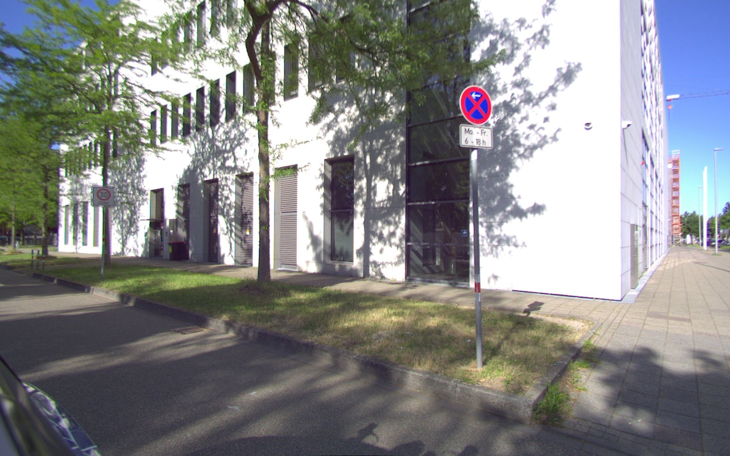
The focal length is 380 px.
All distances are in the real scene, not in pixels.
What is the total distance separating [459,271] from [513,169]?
595 centimetres

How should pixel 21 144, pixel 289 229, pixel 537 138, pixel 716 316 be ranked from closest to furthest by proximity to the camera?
pixel 716 316 → pixel 537 138 → pixel 289 229 → pixel 21 144

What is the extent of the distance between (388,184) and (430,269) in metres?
4.96

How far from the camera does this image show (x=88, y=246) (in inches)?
1273

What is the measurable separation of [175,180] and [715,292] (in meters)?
23.6

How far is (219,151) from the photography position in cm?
1894

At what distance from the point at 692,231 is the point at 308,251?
9074 centimetres

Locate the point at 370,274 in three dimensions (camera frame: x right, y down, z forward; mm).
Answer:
(385, 1555, 12582)

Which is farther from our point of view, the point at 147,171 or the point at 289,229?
the point at 147,171

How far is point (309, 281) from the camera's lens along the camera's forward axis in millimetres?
12020

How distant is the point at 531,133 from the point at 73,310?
1111 centimetres

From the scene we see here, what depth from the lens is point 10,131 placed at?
20.5 m

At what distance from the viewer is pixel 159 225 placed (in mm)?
24813

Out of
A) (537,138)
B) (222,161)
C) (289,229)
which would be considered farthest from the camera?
(222,161)

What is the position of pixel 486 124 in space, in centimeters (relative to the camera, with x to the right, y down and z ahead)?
(135, -105, 403)

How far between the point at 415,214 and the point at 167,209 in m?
16.8

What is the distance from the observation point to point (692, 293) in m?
8.65

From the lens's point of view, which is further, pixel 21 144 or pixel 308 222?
pixel 21 144

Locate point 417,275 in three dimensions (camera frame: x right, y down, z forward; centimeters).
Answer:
(209, 172, 1367)

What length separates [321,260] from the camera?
1415 cm

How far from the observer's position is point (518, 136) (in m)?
9.65

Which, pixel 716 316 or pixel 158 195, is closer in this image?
pixel 716 316

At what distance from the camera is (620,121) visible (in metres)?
8.25
